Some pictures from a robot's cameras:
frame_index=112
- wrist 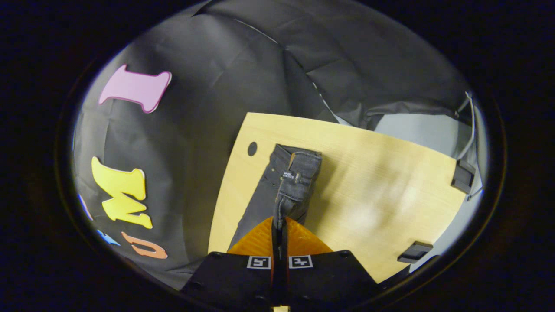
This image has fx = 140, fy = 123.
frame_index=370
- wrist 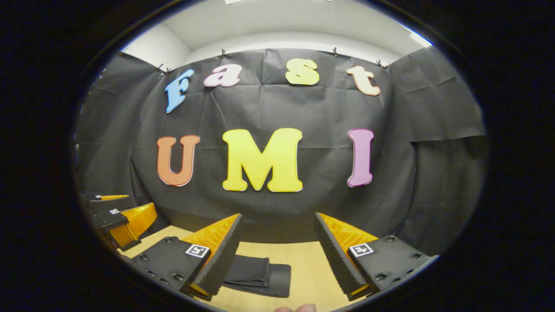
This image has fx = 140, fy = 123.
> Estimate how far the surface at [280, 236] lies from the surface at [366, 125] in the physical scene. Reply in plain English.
Roughly 0.774m.
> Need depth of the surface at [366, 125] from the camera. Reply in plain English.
Somewhere near 0.609m.
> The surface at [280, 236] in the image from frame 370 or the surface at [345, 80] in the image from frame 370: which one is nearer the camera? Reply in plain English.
the surface at [280, 236] in the image from frame 370
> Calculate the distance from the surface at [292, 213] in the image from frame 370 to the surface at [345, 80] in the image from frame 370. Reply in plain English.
I'd say 0.934m.
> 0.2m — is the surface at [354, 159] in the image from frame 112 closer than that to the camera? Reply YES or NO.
NO.
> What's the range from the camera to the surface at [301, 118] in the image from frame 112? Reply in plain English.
Roughly 0.394m.
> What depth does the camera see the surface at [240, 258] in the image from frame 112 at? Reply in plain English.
About 0.061m from the camera.
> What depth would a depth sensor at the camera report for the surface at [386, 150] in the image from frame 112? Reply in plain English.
Close to 0.213m.
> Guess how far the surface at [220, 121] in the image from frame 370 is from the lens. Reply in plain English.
Approximately 0.626m.
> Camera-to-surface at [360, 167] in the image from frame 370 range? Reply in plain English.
That's 0.574m.
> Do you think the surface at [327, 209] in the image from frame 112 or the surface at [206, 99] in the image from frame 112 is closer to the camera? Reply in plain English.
The surface at [327, 209] in the image from frame 112 is closer to the camera.
